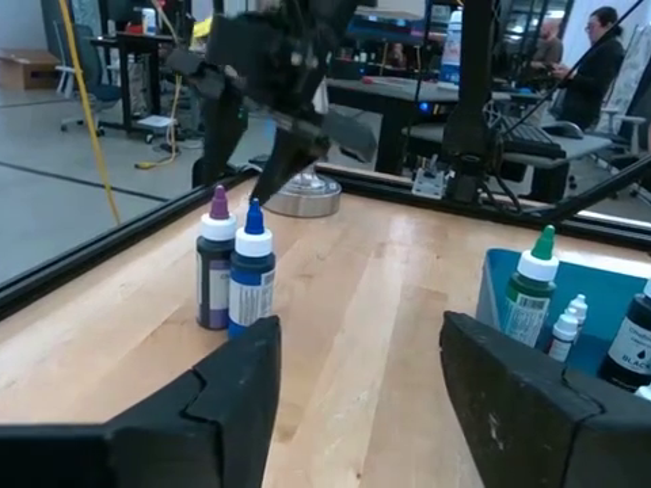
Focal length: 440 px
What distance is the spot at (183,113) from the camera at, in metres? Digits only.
3.70
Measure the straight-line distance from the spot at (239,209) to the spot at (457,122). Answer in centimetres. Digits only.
36
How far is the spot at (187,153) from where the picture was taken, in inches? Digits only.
144
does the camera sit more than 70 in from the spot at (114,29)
yes
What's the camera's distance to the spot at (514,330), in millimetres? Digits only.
346
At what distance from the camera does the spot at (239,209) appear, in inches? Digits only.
24
